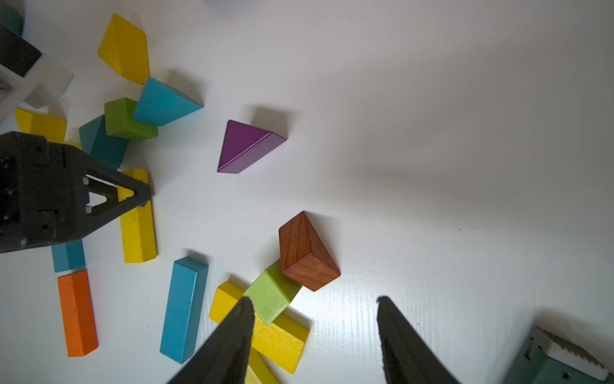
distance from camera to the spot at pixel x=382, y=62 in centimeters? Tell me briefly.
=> Close to 16.8 cm.
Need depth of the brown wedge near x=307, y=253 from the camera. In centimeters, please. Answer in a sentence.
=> I'd estimate 15.6 cm.
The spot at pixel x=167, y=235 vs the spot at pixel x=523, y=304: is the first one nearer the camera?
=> no
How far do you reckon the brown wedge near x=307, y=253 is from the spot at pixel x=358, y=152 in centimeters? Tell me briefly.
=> Close to 8.3 cm.
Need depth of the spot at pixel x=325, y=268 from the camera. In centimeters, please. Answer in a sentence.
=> The depth is 16.7 cm.
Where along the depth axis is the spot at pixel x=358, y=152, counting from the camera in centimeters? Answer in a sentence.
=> It's 17.3 cm away.
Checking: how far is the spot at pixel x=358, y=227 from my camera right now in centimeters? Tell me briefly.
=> Looks like 17.3 cm.
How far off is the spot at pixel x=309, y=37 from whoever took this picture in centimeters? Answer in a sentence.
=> It's about 18.3 cm away.
